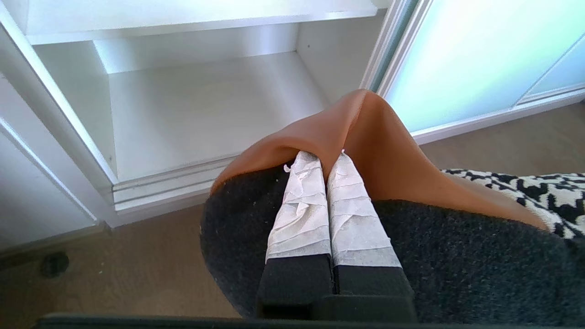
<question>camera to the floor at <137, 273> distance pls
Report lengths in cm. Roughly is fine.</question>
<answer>approx. 75 centimetres</answer>
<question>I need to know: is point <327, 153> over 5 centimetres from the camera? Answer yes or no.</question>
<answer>yes</answer>
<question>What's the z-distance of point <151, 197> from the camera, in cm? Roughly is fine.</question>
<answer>approx. 80 centimetres</answer>
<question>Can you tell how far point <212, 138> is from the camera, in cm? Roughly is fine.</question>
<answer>approx. 91 centimetres</answer>
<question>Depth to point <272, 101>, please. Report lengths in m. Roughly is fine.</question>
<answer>approx. 1.01 metres</answer>
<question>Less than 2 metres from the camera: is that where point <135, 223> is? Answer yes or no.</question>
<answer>yes</answer>
